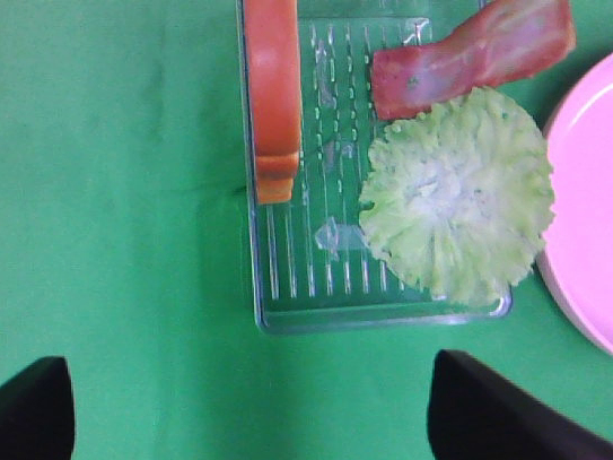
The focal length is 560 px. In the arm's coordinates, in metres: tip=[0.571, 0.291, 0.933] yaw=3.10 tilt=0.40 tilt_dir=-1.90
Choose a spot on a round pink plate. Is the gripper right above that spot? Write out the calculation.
Round pink plate: at (576, 259)
Spot straight below the gripper: (200, 306)
Offset right in the image ≈ 0.229 m
Offset up in the image ≈ 0.032 m
Image right, in the arm's axes = (cos(yaw), sin(yaw)) = (cos(3.10), sin(3.10)) = (-0.999, 0.042)
Image up, in the arm's axes = (-sin(yaw), cos(yaw)) = (-0.042, -0.999)
Move = offset right · image right + offset up · image up = 0.229 · (-0.999, 0.042) + 0.032 · (-0.042, -0.999) = (-0.230, -0.022) m
New position = tip + move = (0.571, 0.291) + (-0.230, -0.022) = (0.341, 0.269) m
Distance to move = √((-0.230)² + (-0.022)²) = 0.231 m
Lined up (within 0.02 m)? 0.231 ≥ 0.02, so no
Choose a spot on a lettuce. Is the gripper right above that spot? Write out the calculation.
Lettuce: at (456, 197)
Spot straight below the gripper: (200, 306)
Offset right in the image ≈ 0.143 m
Offset up in the image ≈ 0.065 m
Image right, in the arm's axes = (cos(yaw), sin(yaw)) = (cos(3.10), sin(3.10)) = (-0.999, 0.042)
Image up, in the arm's axes = (-sin(yaw), cos(yaw)) = (-0.042, -0.999)
Move = offset right · image right + offset up · image up = 0.143 · (-0.999, 0.042) + 0.065 · (-0.042, -0.999) = (-0.146, -0.059) m
New position = tip + move = (0.571, 0.291) + (-0.146, -0.059) = (0.425, 0.232) m
Distance to move = √((-0.146)² + (-0.059)²) = 0.157 m
Lined up (within 0.02 m)? 0.157 ≥ 0.02, so no
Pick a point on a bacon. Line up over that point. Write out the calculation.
Bacon: at (511, 40)
Spot straight below the gripper: (200, 306)
Offset right in the image ≈ 0.150 m
Offset up in the image ≈ 0.140 m
Image right, in the arm's axes = (cos(yaw), sin(yaw)) = (cos(3.10), sin(3.10)) = (-0.999, 0.042)
Image up, in the arm's axes = (-sin(yaw), cos(yaw)) = (-0.042, -0.999)
Move = offset right · image right + offset up · image up = 0.150 · (-0.999, 0.042) + 0.140 · (-0.042, -0.999) = (-0.156, -0.134) m
New position = tip + move = (0.571, 0.291) + (-0.156, -0.134) = (0.415, 0.157) m
Distance to move = √((-0.156)² + (-0.134)²) = 0.206 m
Lined up before the move (within 0.02 m)? 0.206 ≥ 0.02, so no
